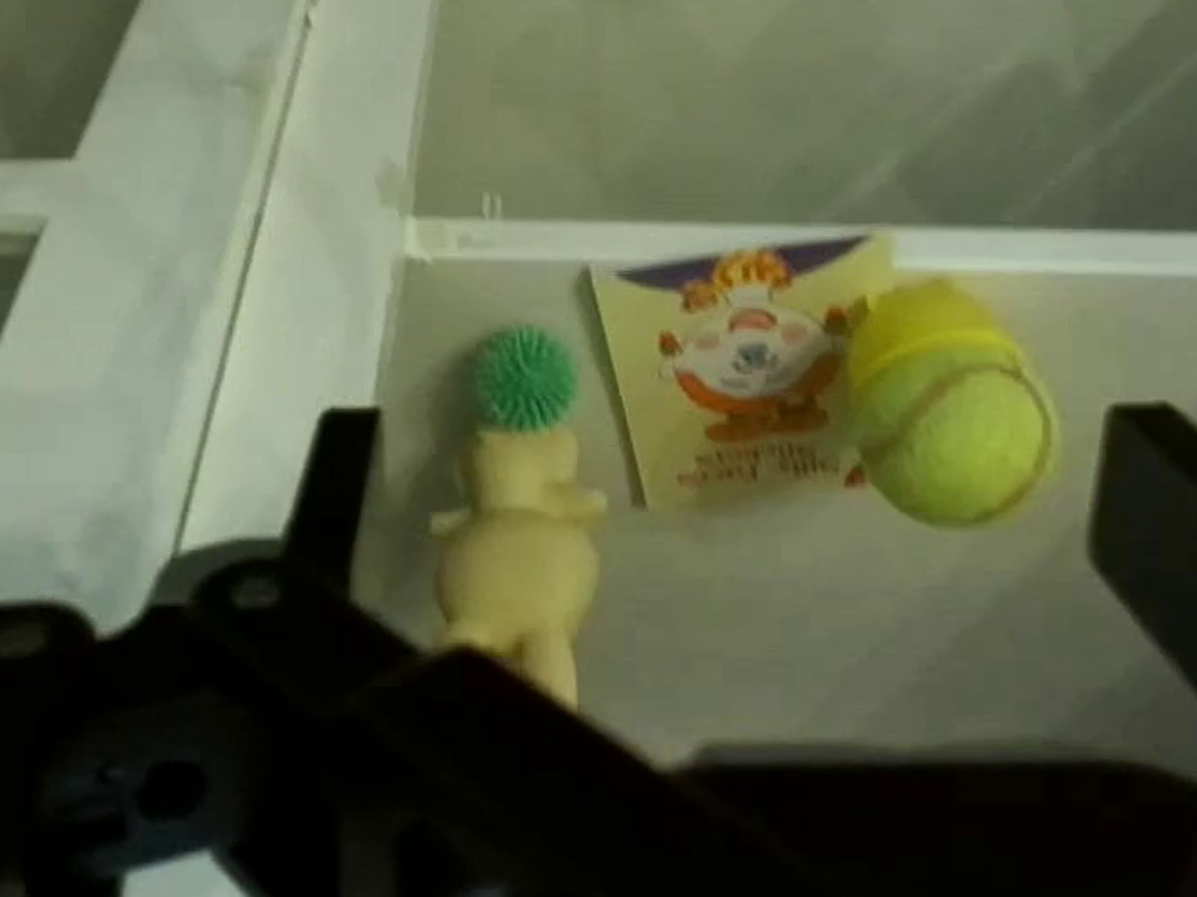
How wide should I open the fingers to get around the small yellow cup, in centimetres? About 6.3 centimetres.
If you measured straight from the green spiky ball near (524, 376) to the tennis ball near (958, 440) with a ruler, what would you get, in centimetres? I'd say 14.6 centimetres.
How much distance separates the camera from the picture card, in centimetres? The depth is 51.5 centimetres.
